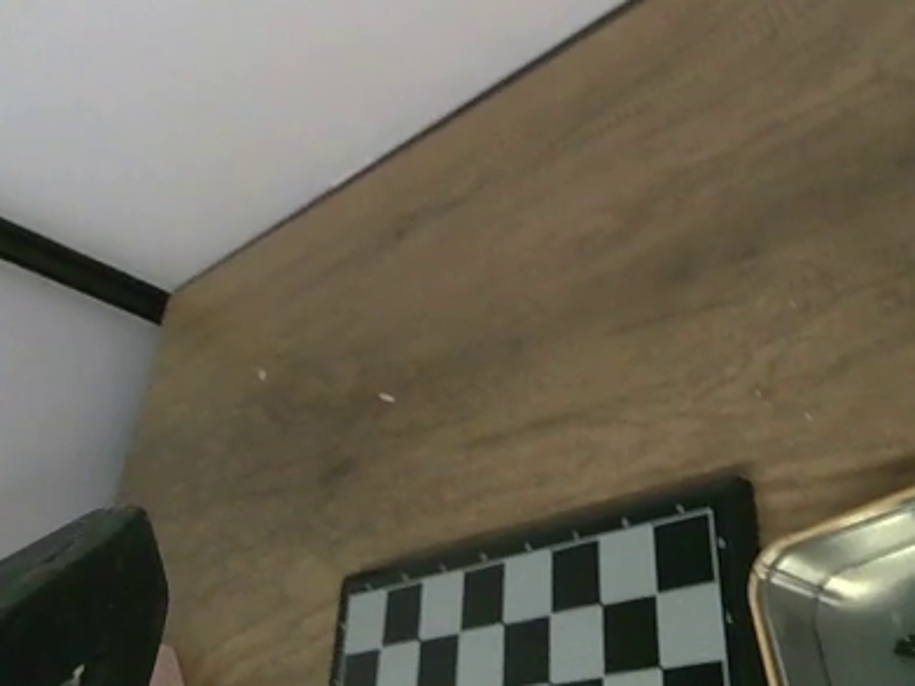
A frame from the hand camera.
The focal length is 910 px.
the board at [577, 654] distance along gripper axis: 233 millimeters
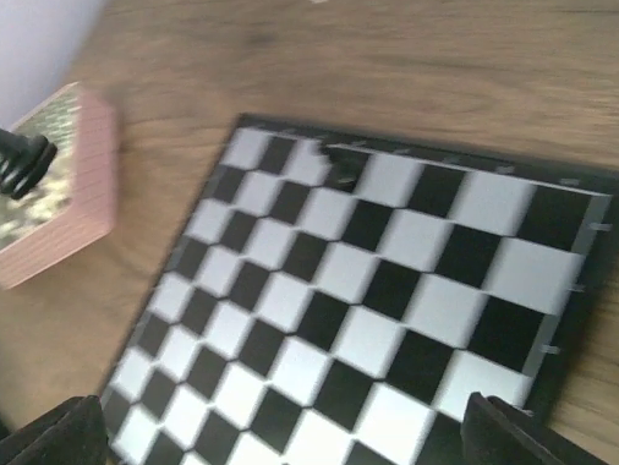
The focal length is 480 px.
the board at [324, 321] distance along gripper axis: 169 millimeters
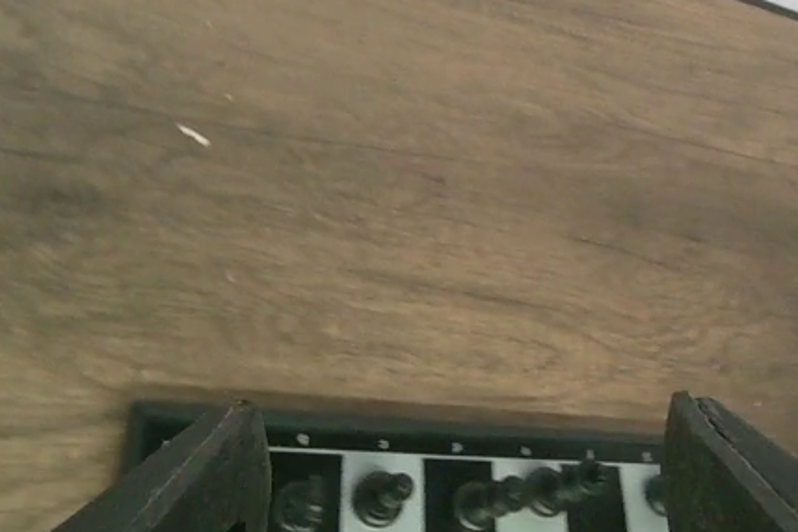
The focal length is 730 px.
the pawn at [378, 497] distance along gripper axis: 121 millimeters
